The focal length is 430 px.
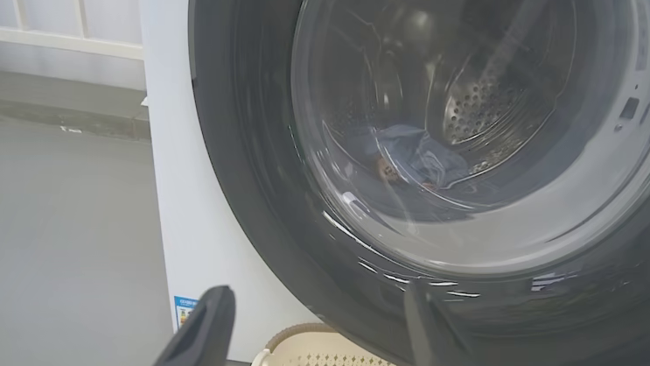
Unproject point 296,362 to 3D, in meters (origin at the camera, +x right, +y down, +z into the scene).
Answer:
(-0.035, 0.228, 0.533)

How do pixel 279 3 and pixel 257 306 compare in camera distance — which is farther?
pixel 257 306

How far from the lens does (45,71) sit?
1.28 metres

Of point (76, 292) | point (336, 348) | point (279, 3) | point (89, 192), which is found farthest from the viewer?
point (89, 192)

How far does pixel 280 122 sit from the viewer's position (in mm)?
423

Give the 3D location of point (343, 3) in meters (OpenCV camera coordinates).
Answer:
(0.018, -0.159, 0.396)

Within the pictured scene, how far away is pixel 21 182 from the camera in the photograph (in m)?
0.97

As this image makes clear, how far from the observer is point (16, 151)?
1.11 m

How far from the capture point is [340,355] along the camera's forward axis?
54.0 cm

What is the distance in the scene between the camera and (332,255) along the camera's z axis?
42.9cm

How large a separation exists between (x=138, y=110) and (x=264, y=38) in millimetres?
899

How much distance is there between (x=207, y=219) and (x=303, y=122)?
15.8 centimetres

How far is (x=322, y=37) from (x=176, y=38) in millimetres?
137

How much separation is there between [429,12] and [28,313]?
0.70 metres

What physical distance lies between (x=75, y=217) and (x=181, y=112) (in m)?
0.59

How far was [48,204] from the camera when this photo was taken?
0.91 meters

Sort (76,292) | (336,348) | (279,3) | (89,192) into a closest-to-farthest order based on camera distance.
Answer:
(279,3)
(336,348)
(76,292)
(89,192)

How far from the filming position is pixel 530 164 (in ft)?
1.48

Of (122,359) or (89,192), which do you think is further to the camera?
(89,192)

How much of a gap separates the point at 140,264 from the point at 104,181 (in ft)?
1.11

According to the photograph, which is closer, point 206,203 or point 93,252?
point 206,203

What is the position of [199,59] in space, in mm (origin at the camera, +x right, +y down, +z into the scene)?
(-108, -106, 383)

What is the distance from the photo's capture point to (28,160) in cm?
106.7
